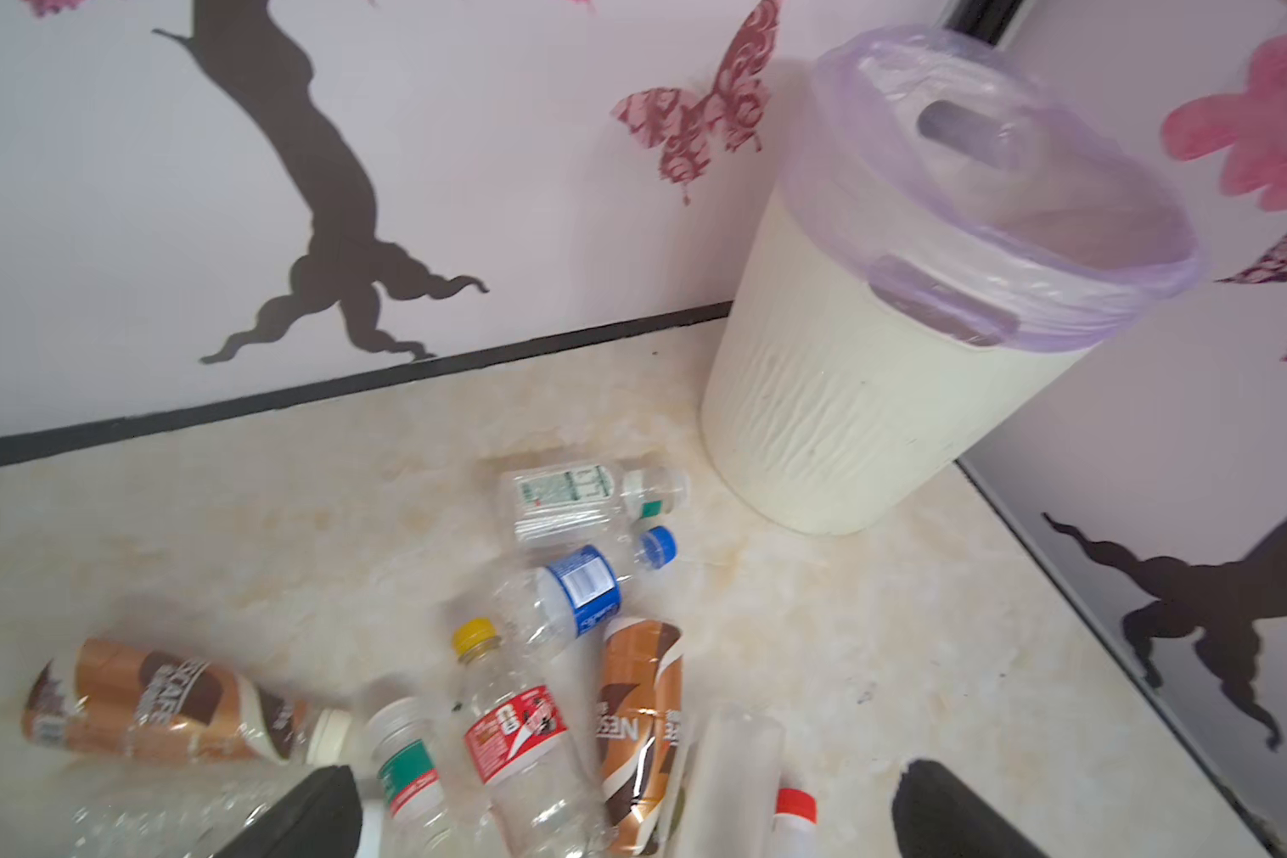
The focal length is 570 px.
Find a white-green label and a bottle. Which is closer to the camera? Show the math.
White-green label: at (582, 484), depth ≈ 45.8 cm
Bottle: at (542, 794), depth ≈ 34.1 cm
Depths: 34.1 < 45.8
Closer: bottle
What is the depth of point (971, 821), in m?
0.078
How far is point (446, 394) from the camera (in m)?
0.554
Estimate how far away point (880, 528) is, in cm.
57.0
